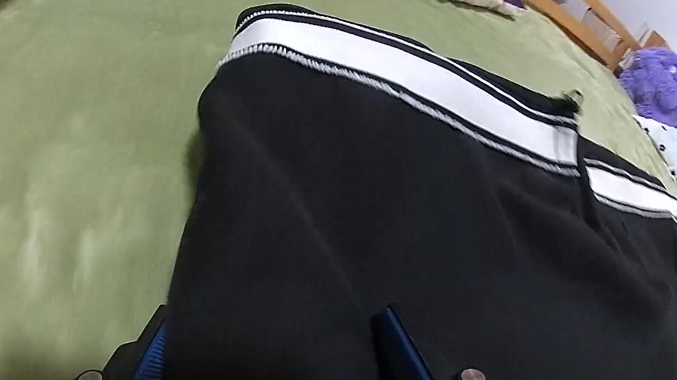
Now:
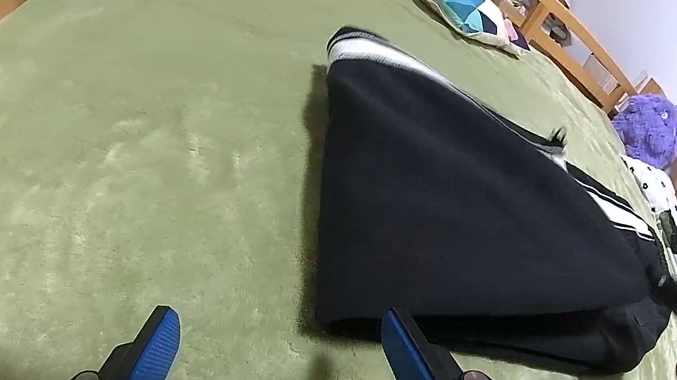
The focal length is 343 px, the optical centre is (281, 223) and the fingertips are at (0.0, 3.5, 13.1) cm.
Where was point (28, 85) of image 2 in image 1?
out of view
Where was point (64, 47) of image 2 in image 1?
out of view
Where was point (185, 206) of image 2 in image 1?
[11, 331]
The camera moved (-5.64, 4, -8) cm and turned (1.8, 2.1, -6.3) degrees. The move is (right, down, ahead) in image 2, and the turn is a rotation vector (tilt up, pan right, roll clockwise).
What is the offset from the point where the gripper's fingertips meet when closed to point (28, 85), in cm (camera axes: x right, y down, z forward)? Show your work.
Match in image 1: out of view, so can't triangulate
Estimated depth ≈ 17.3 cm
Right of the camera ≈ -17.4 cm
Down from the camera ≈ -9.5 cm
Offset = (right, down, depth) - fingertips = (-17.4, -9.5, 17.3) - (0.0, 3.5, 13.1) = (-17.4, -13.0, 4.2) cm
Would the fingertips close on that exact spot? no
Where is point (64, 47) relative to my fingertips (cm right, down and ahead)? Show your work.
Match in image 1: out of view, so can't triangulate
Estimated depth ≈ 20.7 cm
Right of the camera ≈ -17.4 cm
Down from the camera ≈ -14.2 cm
Offset = (right, down, depth) - fingertips = (-17.4, -14.2, 20.7) - (0.0, 3.5, 13.1) = (-17.4, -17.7, 7.6) cm
Would the fingertips close on that exact spot? no
